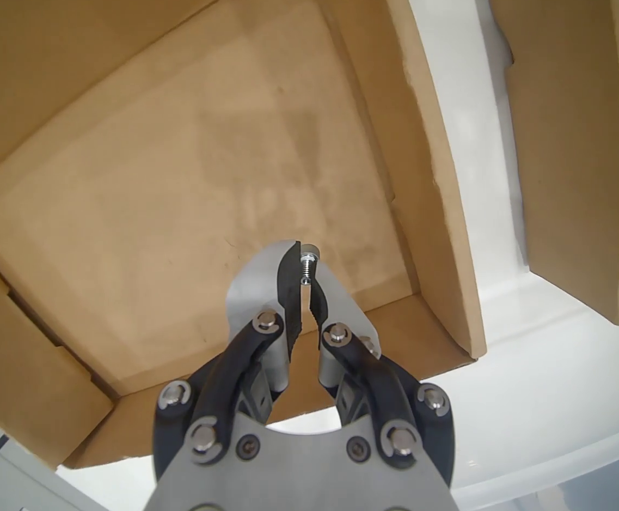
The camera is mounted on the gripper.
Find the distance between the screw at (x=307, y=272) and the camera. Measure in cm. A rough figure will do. 13 cm
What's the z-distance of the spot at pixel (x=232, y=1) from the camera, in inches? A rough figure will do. 5 in
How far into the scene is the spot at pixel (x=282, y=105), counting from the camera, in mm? 144 mm
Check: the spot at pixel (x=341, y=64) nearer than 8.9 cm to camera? no
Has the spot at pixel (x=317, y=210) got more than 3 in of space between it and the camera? yes
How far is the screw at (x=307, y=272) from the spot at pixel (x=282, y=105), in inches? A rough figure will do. 4 in
